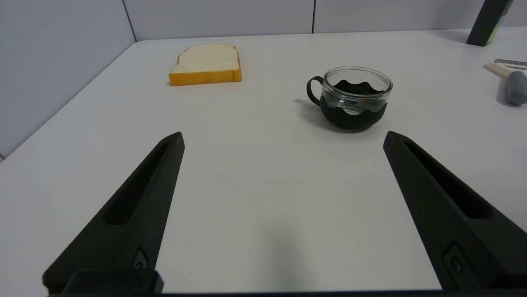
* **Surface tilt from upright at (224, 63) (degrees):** 89
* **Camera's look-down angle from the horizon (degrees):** 39
